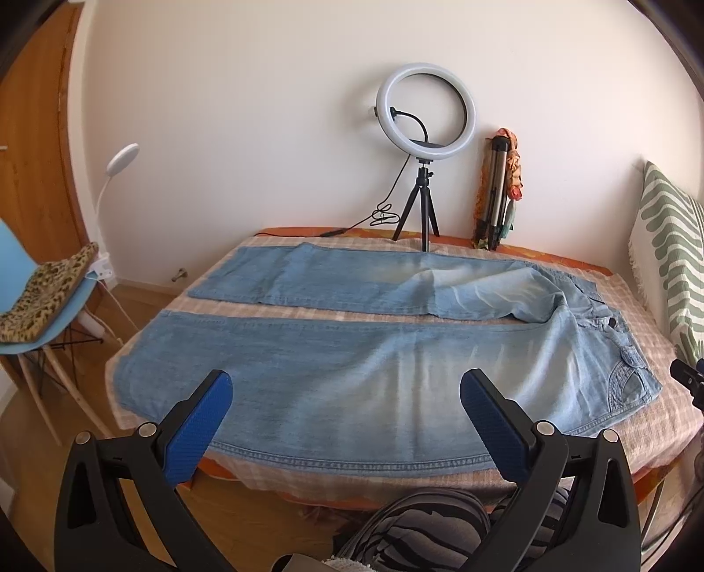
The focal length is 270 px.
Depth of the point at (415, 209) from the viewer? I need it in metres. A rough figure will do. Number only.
0.71
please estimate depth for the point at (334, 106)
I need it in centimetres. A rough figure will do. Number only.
60
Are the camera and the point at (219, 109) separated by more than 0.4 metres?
yes
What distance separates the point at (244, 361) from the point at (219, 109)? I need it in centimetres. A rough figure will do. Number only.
79
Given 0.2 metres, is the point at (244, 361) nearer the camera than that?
no
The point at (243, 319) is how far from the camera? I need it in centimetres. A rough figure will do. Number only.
43
